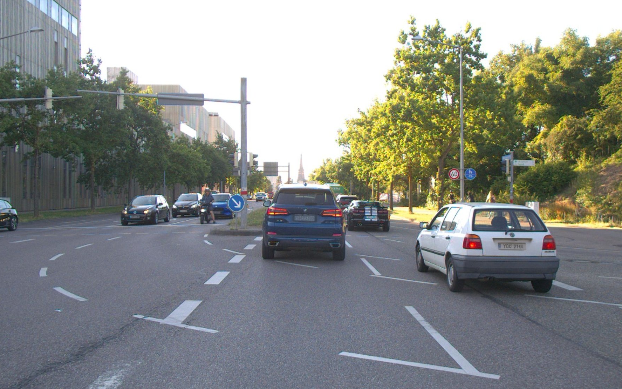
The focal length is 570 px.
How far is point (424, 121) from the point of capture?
112 ft

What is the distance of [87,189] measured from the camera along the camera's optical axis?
54.0m

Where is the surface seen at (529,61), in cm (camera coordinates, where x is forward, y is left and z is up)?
(4927, -1910, 1108)

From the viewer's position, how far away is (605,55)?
48.5 meters

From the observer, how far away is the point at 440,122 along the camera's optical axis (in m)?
34.7

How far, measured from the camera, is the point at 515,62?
55.6 meters

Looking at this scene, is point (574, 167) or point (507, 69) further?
point (507, 69)

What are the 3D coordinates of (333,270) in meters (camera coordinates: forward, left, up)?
(11.64, -0.46, -1.48)

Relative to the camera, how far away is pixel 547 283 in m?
9.13

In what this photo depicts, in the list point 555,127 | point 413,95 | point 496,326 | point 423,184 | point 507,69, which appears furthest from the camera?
point 423,184

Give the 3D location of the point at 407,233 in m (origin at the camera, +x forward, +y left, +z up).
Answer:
(24.57, -4.17, -1.60)

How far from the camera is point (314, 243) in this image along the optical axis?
478 inches

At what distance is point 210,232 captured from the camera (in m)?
21.7

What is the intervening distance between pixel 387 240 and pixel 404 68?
57.9 feet

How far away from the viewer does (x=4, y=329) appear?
21.5ft

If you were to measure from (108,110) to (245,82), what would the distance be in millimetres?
24753

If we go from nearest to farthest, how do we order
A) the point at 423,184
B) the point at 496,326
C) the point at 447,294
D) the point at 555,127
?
the point at 496,326 → the point at 447,294 → the point at 555,127 → the point at 423,184

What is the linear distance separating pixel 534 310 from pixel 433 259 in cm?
325

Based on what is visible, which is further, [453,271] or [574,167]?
[574,167]

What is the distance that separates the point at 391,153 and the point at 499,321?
37898mm

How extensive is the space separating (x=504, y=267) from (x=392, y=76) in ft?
97.9

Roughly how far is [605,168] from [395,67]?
15.6 m

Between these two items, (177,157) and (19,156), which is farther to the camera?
(177,157)
